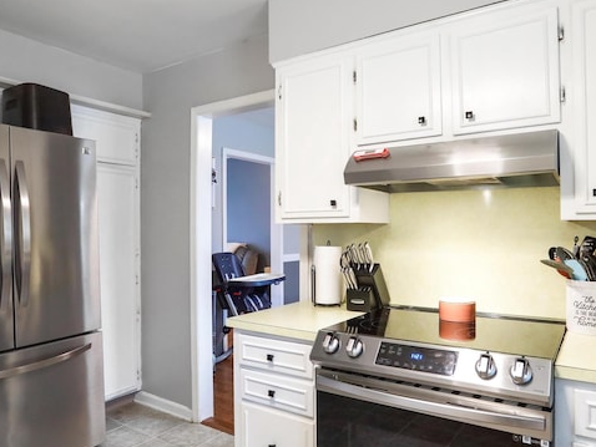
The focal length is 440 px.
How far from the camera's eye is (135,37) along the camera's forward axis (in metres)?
2.95

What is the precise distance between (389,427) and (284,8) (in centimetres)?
205

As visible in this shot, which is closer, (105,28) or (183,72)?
(105,28)

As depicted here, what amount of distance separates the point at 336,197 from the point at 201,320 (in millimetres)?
1607

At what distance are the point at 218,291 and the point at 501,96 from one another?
337 cm

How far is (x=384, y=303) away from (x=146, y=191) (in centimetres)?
218

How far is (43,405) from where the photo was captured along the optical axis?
2.29 meters

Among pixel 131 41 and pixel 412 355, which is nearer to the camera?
pixel 412 355

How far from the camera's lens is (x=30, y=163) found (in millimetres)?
2316

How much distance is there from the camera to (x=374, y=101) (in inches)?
79.0

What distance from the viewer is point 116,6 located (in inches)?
100

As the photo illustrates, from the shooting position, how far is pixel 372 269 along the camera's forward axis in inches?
83.4

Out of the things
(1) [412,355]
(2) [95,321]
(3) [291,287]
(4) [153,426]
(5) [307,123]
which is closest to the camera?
(1) [412,355]

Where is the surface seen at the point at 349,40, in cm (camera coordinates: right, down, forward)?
(24, -86, 209)

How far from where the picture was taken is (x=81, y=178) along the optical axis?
256cm

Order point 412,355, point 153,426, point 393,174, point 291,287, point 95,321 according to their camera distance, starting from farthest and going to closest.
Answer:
1. point 291,287
2. point 153,426
3. point 95,321
4. point 393,174
5. point 412,355

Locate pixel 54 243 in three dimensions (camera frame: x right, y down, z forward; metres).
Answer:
(-1.30, 0.11, 2.40)

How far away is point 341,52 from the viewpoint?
2119 millimetres

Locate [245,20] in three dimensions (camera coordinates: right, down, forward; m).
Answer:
(-0.31, -1.21, 2.69)

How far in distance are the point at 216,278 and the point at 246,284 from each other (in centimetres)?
43

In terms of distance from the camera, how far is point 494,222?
1.98 m

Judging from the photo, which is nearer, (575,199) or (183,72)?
(575,199)

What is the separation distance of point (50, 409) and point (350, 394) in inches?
66.3
